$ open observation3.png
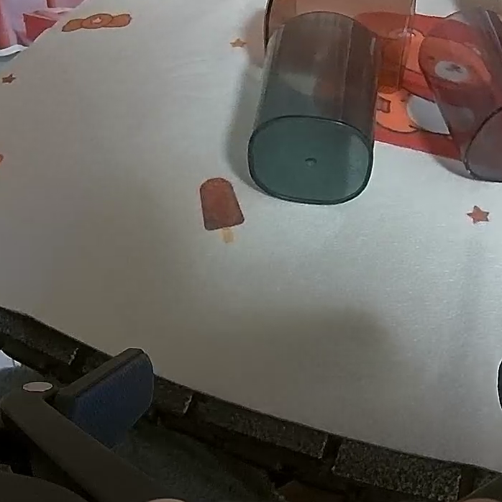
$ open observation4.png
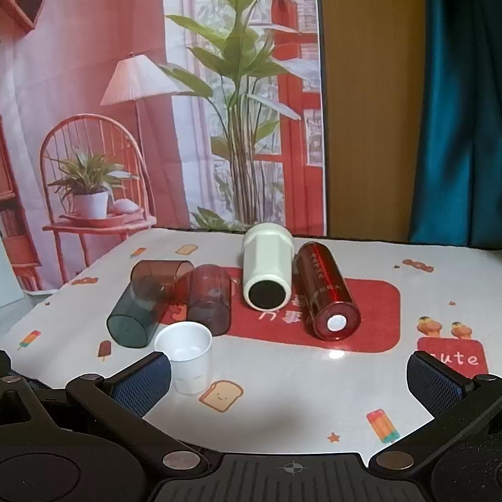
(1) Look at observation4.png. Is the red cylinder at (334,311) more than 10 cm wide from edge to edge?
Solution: No.
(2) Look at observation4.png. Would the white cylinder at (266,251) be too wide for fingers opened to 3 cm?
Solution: Yes.
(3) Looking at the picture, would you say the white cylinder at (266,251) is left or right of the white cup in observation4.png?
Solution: Right.
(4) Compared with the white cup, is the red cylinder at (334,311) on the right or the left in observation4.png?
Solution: Right.
